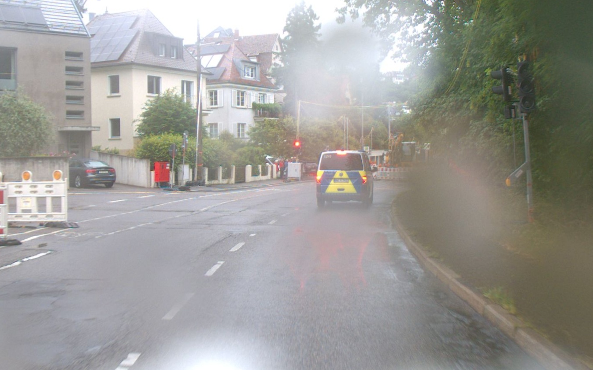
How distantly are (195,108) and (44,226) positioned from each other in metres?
32.4

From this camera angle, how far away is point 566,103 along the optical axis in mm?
14693

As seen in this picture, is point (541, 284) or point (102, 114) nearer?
point (541, 284)

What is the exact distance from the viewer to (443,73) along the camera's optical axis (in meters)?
23.4

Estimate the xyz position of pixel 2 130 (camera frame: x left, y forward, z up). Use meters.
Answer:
(14.51, 34.74, 2.58)

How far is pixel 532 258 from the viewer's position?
10.7m

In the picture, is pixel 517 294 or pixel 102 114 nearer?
pixel 517 294

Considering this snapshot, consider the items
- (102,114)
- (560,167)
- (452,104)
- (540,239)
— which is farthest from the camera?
(102,114)

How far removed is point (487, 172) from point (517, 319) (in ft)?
52.4

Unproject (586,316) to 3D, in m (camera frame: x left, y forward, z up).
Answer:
(-2.66, 6.63, -1.15)

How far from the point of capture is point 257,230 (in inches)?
642

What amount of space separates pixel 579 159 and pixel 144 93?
40.5 metres

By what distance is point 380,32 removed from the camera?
32015mm

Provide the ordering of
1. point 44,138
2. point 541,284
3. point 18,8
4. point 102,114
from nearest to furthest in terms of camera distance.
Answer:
point 541,284, point 44,138, point 18,8, point 102,114

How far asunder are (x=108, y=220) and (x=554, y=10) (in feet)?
42.1

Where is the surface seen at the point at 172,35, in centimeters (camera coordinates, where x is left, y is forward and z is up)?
(987, 5611, 1138)

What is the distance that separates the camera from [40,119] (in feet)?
117

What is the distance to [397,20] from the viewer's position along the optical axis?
31780 millimetres

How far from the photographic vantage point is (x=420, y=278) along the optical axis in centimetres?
962

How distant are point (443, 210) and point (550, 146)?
4681mm

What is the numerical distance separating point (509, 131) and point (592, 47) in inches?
344

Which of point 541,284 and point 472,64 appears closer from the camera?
point 541,284

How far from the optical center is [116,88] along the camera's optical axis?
51847 millimetres
